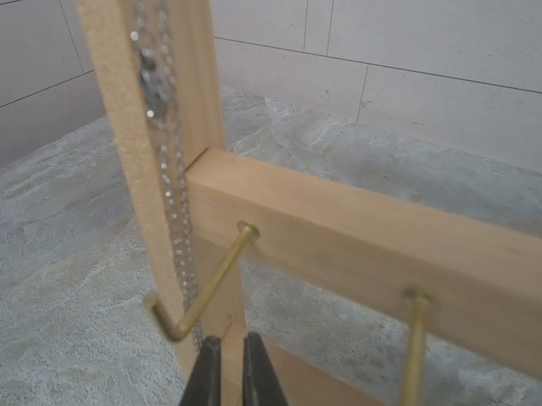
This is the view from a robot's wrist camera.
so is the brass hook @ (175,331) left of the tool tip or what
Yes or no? yes
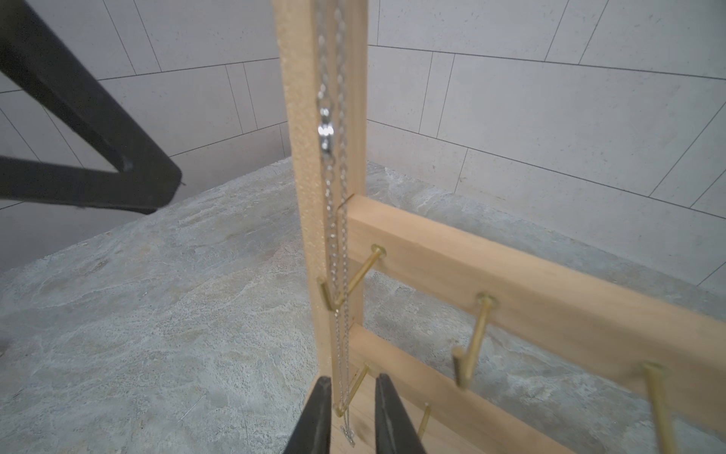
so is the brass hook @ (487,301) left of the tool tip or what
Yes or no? no
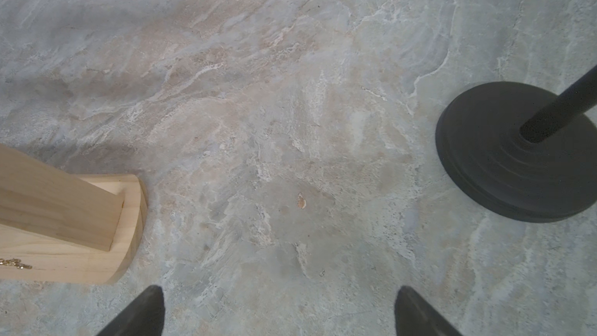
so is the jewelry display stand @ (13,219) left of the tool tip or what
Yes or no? yes
